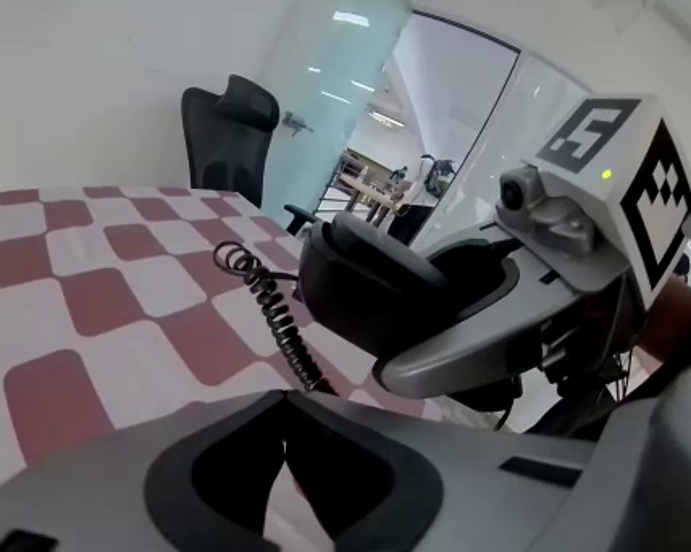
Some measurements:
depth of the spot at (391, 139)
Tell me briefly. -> Seen from the camera, the spot at (391, 139) lies at a depth of 332.5 centimetres.
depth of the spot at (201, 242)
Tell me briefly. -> Seen from the camera, the spot at (201, 242) lies at a depth of 30.9 centimetres.
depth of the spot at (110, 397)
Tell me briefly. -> Seen from the camera, the spot at (110, 397) lies at a depth of 10.8 centimetres.
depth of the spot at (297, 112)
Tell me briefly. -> Seen from the camera, the spot at (297, 112) lies at a depth of 122.8 centimetres.
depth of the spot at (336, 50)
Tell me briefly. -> Seen from the camera, the spot at (336, 50) lies at a depth of 114.5 centimetres.
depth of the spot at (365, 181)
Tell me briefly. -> Seen from the camera, the spot at (365, 181) lies at a depth of 307.5 centimetres.
